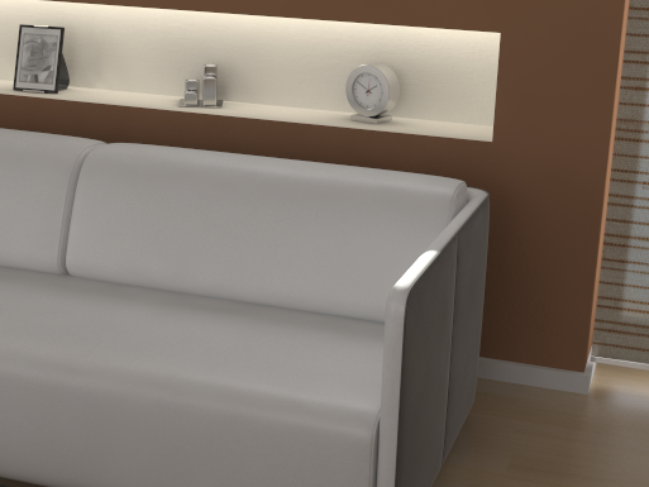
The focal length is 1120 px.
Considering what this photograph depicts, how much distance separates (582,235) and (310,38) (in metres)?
1.08

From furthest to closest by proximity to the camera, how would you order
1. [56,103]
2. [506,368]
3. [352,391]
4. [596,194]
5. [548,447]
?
[56,103] > [506,368] > [596,194] > [548,447] > [352,391]

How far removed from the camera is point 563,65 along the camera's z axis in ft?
10.3

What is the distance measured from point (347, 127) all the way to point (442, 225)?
0.72m

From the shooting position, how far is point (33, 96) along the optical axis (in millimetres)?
3706

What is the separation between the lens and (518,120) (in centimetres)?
321

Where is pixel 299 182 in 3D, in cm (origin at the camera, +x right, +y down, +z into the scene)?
(-6, -16, 291)

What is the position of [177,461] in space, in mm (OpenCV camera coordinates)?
(-317, 470, 2435)

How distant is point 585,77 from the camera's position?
3117 millimetres

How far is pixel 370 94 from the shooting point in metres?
3.47

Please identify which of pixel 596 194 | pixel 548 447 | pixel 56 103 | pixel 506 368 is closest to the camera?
pixel 548 447

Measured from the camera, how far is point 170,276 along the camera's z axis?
2973 mm

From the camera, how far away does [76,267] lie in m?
3.06

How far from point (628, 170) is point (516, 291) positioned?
483 mm

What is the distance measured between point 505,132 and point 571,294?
52cm

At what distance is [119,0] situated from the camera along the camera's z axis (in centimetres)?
351

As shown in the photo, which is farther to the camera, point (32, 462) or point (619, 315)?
point (619, 315)

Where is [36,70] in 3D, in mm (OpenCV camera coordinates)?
(-965, -581, 3785)

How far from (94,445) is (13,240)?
843mm

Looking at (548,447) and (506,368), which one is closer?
(548,447)

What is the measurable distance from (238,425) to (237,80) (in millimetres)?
1651

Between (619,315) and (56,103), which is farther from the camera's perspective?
(56,103)

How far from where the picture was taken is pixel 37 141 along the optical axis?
318 cm
